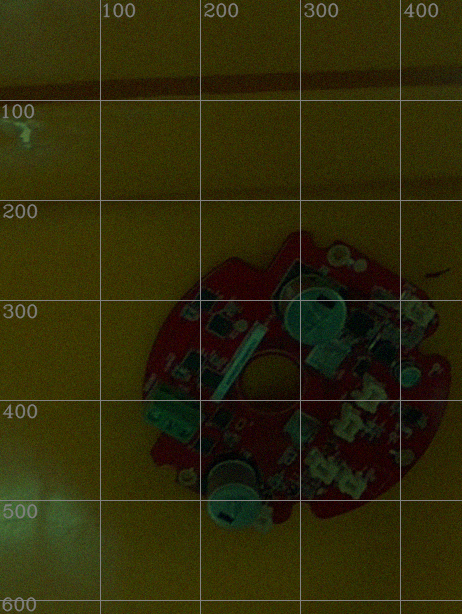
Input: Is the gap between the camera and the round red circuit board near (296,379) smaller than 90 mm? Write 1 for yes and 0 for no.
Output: 0
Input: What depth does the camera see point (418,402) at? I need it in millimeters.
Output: 189
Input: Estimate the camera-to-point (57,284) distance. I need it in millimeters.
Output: 169
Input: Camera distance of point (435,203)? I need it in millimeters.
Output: 181
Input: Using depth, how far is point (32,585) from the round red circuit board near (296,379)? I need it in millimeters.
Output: 123
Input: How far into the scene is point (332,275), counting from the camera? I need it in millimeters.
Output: 176
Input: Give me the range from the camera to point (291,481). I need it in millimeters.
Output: 193
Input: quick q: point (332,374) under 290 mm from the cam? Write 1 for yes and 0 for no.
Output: 1
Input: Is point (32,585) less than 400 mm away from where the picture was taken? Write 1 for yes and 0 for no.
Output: 1
